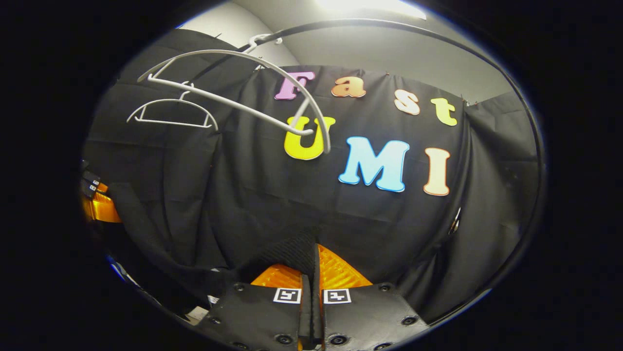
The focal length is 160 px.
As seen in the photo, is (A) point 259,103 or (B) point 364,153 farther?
(A) point 259,103

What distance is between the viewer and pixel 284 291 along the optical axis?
64 mm

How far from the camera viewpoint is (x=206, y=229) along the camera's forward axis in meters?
0.848

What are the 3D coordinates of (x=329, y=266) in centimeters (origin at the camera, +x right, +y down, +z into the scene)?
(1.2, 7.2, 9.7)

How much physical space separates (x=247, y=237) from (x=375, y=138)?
99.4 centimetres

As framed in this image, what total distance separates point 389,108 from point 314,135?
1.628ft

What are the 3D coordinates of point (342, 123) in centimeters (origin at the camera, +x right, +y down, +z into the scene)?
(16.8, -35.7, 82.2)

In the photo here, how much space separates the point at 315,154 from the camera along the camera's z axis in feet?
2.715

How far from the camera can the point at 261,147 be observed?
2.937 feet

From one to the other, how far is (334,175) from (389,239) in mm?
498

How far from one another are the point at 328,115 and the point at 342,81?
1.139ft

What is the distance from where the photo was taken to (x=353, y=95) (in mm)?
833

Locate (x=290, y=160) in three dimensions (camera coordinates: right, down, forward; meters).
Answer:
(-0.120, -0.117, 0.851)

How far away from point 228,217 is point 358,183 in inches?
32.23

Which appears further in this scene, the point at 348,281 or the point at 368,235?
the point at 368,235

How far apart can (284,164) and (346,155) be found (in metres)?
0.346

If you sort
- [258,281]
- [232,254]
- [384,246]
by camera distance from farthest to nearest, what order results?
[232,254] → [384,246] → [258,281]

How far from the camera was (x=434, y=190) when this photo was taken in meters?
0.650

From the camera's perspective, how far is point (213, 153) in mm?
935

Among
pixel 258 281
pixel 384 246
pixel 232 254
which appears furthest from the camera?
pixel 232 254

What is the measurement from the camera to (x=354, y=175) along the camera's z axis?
0.779m

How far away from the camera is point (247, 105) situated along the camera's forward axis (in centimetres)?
96.0

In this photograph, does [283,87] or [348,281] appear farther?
[283,87]
